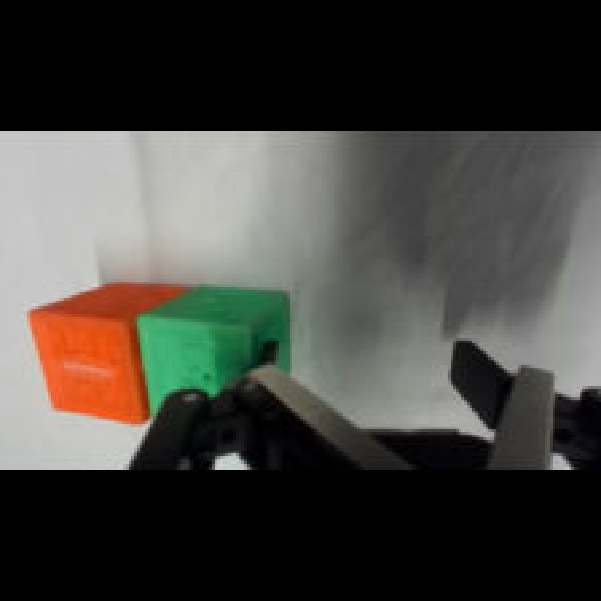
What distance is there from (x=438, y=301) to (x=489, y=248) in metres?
0.035

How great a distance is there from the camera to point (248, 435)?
0.104 metres

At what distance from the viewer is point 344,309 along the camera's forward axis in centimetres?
18.1

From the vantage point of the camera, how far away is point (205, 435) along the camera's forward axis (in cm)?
9.8

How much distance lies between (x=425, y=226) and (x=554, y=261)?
0.064m

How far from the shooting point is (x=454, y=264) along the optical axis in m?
0.165

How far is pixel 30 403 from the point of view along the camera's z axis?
0.780ft

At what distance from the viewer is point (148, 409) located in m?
0.162

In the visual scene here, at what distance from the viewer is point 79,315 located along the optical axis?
0.151 meters

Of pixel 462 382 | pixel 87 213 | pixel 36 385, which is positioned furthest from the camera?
pixel 36 385

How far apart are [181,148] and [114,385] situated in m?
0.123

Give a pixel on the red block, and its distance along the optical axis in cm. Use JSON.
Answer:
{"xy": [95, 352], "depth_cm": 15.2}

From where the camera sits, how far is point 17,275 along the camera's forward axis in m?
0.205

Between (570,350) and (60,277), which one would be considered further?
(60,277)

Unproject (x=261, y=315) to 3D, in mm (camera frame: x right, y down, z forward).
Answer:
(-19, 5, 151)

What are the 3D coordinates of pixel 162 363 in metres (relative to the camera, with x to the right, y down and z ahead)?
(-0.064, 0.027, 0.149)

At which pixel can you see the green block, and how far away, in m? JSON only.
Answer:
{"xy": [213, 352], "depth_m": 0.142}

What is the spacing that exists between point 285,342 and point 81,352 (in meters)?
0.099

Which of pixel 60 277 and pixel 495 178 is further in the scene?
pixel 60 277
